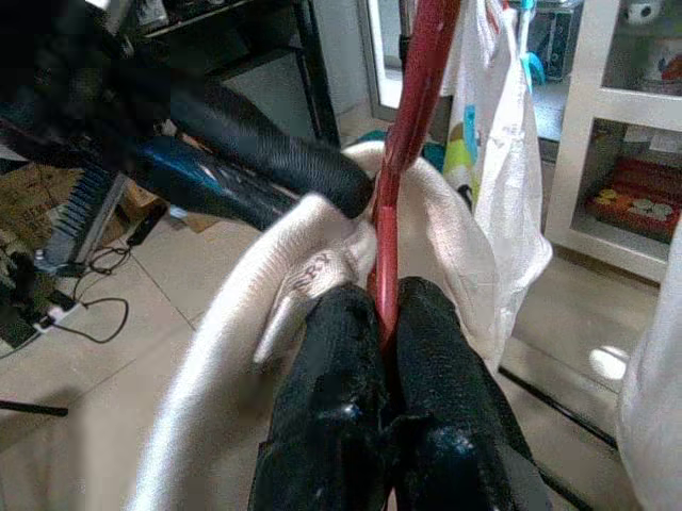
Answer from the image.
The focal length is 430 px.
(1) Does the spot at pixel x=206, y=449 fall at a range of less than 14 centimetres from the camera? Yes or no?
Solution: Yes.
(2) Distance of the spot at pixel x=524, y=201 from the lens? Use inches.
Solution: Its depth is about 18.6 inches.
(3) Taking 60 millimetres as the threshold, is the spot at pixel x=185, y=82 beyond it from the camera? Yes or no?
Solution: Yes.
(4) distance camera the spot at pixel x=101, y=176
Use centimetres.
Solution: Depth: 14.8 centimetres.
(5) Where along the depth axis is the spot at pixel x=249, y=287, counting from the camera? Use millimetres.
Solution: The spot at pixel x=249, y=287 sits about 85 millimetres away.
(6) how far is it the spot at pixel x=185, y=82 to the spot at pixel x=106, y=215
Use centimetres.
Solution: The distance is about 6.3 centimetres.
